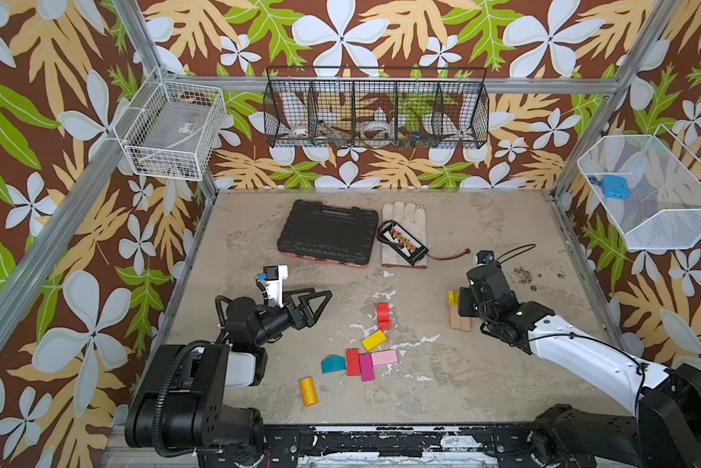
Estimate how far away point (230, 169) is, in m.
1.204
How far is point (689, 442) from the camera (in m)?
0.412
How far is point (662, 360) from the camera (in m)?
0.823
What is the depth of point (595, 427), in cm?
56.3
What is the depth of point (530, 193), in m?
1.249
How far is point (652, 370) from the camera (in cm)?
46.1
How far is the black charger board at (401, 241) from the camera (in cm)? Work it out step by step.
True size ≈ 16.1 cm
Edge pixels: (380, 225), (422, 257)
Apparent size = √((422 - 380)² + (257 - 225)²) = 53 px
Focal length ≈ 360 px
Distance from the camera = focal length · true size / apparent size = 360 · 16.1 / 53 = 109.4 cm
